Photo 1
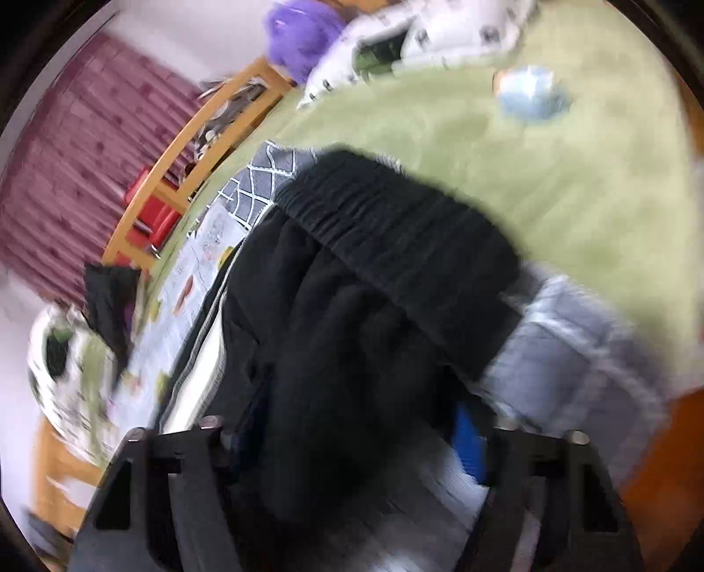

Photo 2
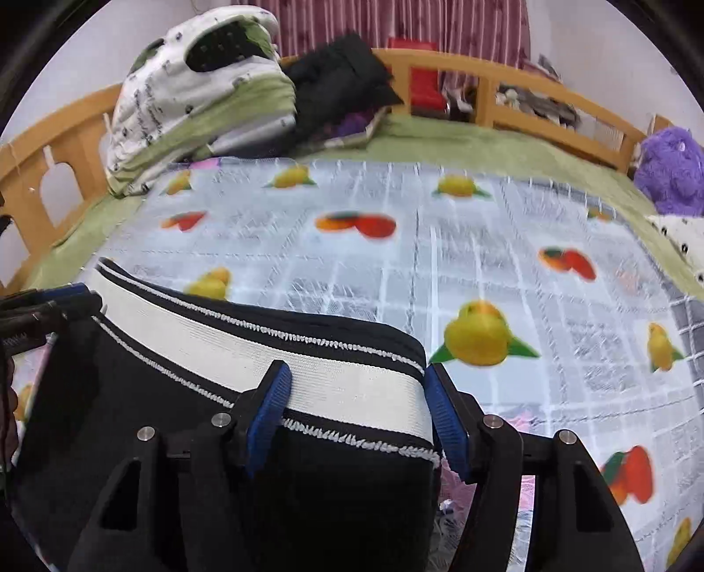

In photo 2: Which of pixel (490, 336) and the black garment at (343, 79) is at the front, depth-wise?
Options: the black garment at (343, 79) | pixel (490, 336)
pixel (490, 336)
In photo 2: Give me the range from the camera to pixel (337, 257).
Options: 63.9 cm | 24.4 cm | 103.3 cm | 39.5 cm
24.4 cm
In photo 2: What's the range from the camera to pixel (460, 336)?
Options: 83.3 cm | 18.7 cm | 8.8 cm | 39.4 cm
18.7 cm
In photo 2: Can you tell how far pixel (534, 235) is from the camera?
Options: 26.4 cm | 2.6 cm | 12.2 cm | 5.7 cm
26.4 cm
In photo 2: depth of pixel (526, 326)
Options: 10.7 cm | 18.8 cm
18.8 cm
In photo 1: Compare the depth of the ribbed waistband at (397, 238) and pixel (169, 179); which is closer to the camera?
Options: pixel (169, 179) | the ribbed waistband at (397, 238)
the ribbed waistband at (397, 238)
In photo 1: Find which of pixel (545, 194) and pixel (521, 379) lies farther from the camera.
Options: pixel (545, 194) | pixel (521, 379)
pixel (545, 194)
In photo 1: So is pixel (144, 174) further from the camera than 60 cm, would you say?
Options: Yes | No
Yes
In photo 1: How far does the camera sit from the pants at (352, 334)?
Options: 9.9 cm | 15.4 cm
9.9 cm
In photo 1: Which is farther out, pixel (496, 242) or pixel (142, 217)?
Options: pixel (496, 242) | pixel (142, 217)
pixel (142, 217)
